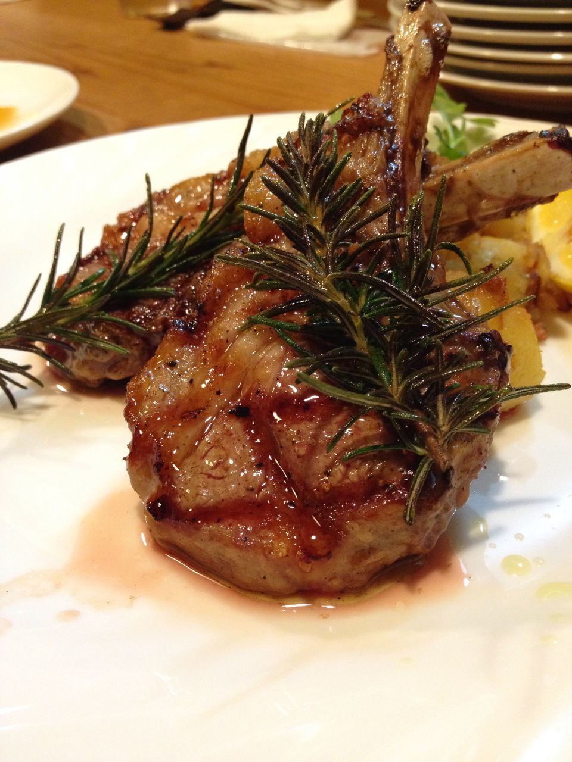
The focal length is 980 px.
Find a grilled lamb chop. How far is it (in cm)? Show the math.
Pixel: (278, 460)
Edges: (128, 387), (440, 533)
Size in the image = √((440 - 128)² + (533 - 387)²) = 344 px
Actual size ≈ 5.9 cm
Distance from the camera = focal length · actual size / size in the image = 980 · 5.9 / 344 = 16.8 cm
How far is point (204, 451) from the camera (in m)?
0.17
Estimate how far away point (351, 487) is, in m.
0.16
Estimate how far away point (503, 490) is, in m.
0.19
